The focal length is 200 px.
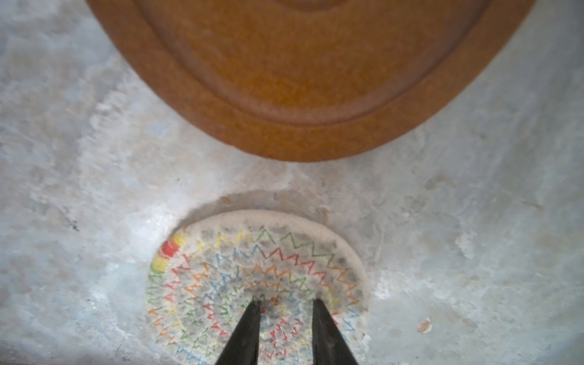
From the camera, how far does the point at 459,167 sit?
0.075 m

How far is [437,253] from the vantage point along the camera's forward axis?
0.092 m

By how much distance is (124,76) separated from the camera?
0.207 feet

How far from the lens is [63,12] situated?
0.057 metres

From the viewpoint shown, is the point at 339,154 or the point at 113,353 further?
the point at 113,353

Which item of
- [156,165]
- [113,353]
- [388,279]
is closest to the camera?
[156,165]

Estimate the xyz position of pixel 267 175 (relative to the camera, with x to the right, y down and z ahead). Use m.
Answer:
(-0.005, -0.008, 0.076)

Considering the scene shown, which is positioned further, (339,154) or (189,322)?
(189,322)

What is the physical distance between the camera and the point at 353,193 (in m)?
0.080

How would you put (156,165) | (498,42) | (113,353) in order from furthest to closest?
1. (113,353)
2. (156,165)
3. (498,42)

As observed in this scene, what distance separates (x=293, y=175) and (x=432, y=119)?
0.050 metres

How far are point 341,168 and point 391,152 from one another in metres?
0.018

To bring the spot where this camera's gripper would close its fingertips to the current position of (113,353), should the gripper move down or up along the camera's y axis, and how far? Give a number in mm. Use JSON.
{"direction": "down", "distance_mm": 35}

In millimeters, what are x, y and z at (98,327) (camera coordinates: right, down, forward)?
(-99, 65, 111)

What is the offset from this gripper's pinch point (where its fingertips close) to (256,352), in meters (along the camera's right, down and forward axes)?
(-0.009, 0.008, -0.011)

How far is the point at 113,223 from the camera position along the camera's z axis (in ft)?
0.277

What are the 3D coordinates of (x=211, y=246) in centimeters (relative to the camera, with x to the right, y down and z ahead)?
(-2.8, 1.9, 8.3)

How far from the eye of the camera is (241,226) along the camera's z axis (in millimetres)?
80

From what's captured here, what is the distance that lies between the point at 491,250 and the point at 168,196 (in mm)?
139

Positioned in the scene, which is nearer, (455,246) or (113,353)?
(455,246)

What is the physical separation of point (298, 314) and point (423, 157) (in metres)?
0.081

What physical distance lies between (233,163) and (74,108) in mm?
53

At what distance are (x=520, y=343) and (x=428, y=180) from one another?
125 millimetres

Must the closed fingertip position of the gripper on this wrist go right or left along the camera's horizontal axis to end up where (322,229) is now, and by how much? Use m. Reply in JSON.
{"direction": "right", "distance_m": 0.018}

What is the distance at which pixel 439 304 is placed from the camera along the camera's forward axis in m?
0.105

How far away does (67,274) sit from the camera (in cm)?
9.5

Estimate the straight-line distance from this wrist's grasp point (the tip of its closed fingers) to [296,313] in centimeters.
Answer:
0.9
